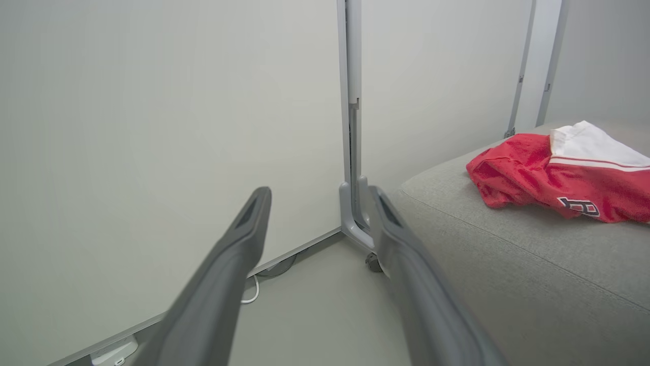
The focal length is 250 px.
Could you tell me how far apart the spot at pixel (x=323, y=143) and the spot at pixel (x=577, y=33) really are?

A string stretched from the spot at pixel (x=323, y=143) to the spot at pixel (x=577, y=33) would measure 1291 millimeters.

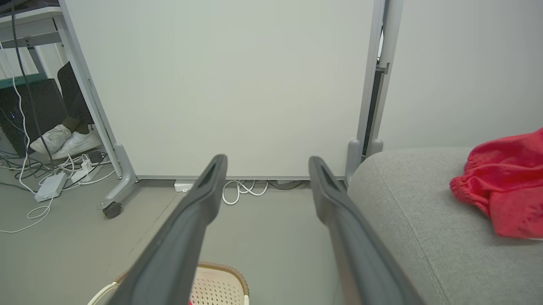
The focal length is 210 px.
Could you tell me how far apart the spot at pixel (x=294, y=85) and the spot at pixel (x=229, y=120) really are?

A string stretched from the spot at pixel (x=294, y=85) to the spot at pixel (x=229, y=120) would measure 264 millimeters.

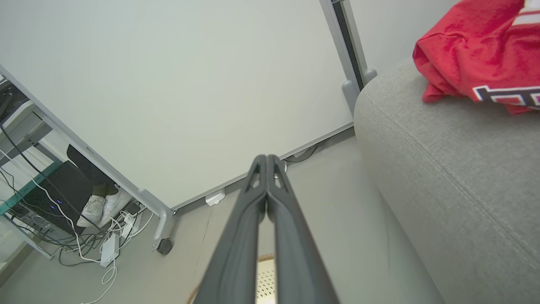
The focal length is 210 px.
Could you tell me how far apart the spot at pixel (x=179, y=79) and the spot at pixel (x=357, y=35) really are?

A string stretched from the spot at pixel (x=179, y=79) to the spot at pixel (x=357, y=35) would measure 576 millimeters.

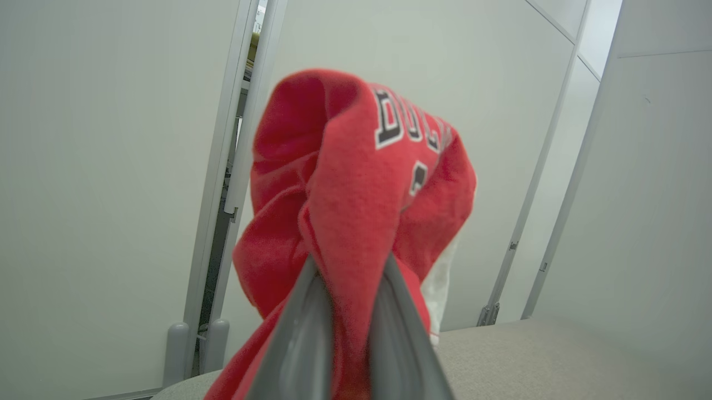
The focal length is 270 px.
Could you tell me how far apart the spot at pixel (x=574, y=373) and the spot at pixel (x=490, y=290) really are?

A string stretched from the spot at pixel (x=574, y=373) to the spot at pixel (x=490, y=290) would measure 664 millimeters.

